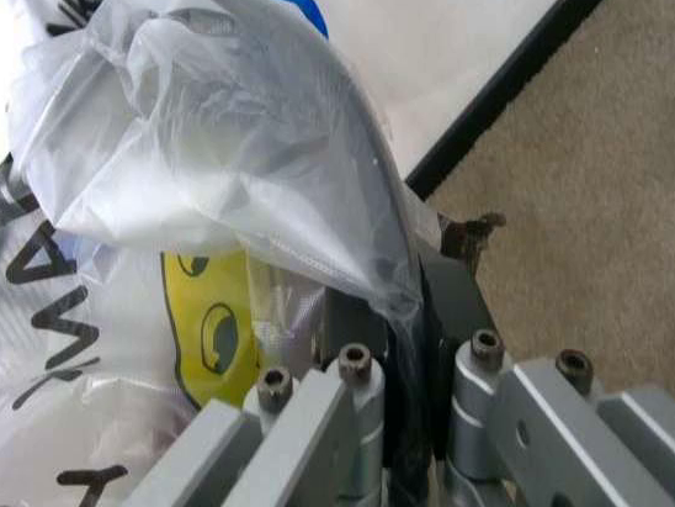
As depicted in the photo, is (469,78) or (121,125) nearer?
(121,125)

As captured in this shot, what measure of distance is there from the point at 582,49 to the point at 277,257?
0.58m

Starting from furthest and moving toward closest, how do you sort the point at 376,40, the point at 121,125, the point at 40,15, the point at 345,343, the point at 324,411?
the point at 376,40 → the point at 40,15 → the point at 121,125 → the point at 345,343 → the point at 324,411

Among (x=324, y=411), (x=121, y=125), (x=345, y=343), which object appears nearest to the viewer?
(x=324, y=411)

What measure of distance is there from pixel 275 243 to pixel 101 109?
75 mm

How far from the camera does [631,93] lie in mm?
468

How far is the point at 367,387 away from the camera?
90 mm

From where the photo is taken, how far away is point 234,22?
0.382 ft

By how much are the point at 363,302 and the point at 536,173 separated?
1.600 feet

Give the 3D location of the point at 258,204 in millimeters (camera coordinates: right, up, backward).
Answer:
(-22, 10, -112)

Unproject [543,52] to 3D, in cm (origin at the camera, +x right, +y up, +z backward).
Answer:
(28.8, 21.0, -54.5)

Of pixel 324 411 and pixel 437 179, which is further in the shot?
pixel 437 179

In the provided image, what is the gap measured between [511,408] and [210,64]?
105 mm

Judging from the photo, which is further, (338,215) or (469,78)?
(469,78)

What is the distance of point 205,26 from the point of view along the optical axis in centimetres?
11.9

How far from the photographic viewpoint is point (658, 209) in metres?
0.41

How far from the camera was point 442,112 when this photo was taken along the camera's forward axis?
54.7 cm

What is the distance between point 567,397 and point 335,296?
5.7 centimetres

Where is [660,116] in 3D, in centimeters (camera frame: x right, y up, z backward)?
(36.8, 11.6, -43.9)

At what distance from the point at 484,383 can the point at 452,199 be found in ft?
1.71

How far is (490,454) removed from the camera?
0.297 ft

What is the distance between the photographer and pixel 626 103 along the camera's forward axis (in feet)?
1.53

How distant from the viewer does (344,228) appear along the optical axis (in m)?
0.11
